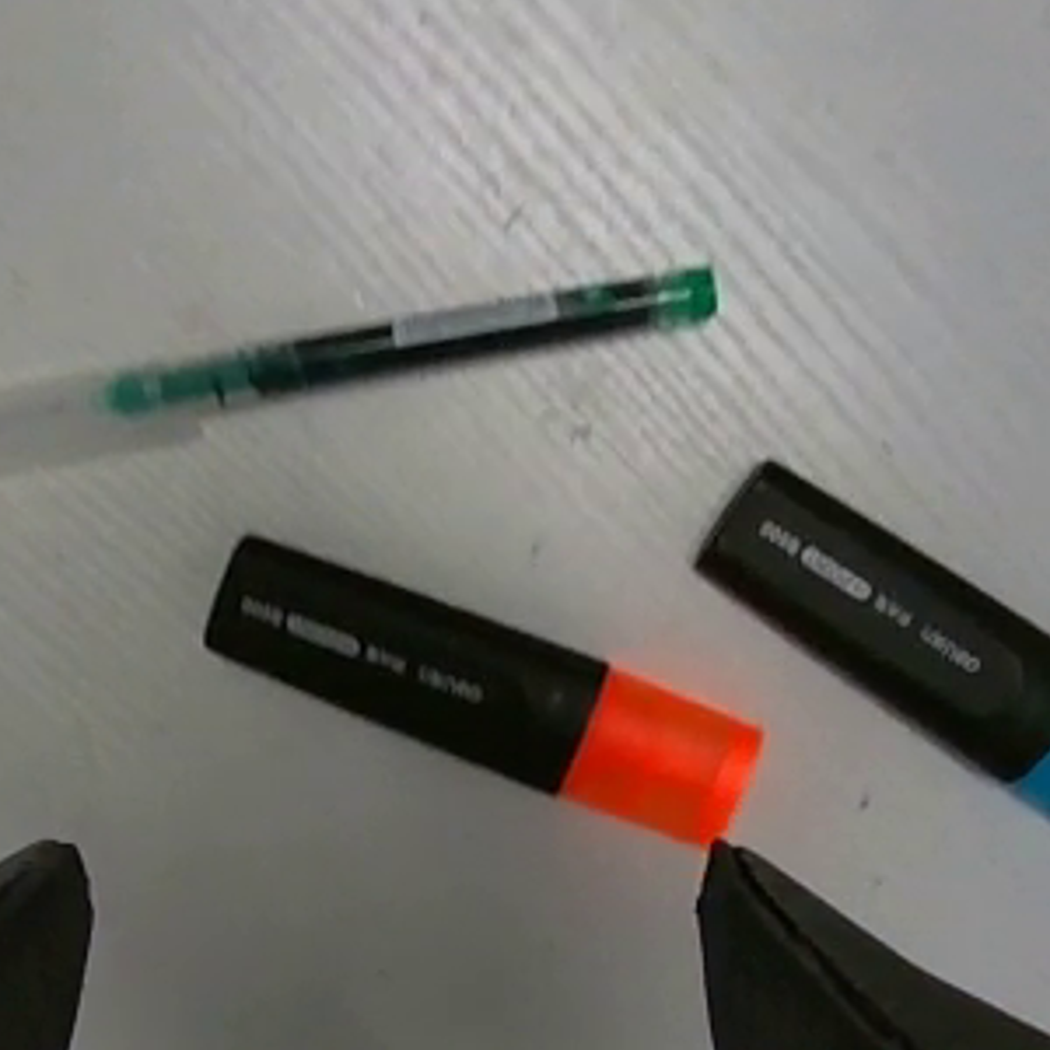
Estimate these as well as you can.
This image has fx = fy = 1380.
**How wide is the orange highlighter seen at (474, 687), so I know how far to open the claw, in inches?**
Approx. 1.0 in.

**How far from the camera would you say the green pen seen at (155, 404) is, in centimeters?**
Approx. 25.4 cm.

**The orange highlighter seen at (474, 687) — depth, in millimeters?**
Approx. 254 mm.

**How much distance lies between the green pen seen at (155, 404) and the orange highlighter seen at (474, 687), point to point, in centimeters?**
Approx. 7.9 cm.

